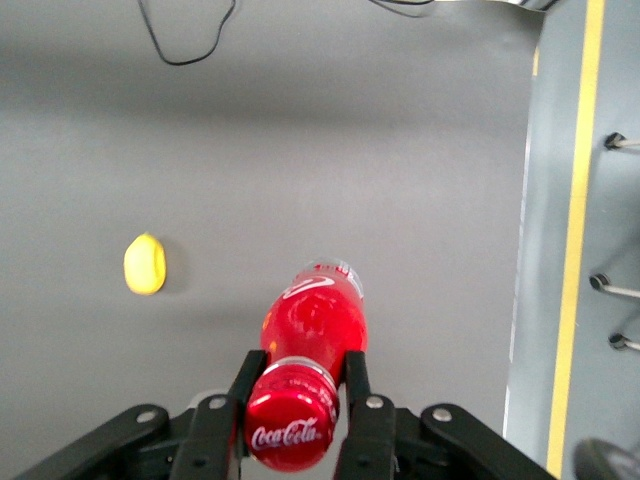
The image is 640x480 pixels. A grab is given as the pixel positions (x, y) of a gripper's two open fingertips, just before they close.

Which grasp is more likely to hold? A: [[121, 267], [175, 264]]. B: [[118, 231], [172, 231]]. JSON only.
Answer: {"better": "A", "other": "slips"}

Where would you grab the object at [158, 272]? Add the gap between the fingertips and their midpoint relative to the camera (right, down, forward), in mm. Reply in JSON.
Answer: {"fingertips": [[122, 261], [173, 262]], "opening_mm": 76, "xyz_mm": [-267, 33, 581]}

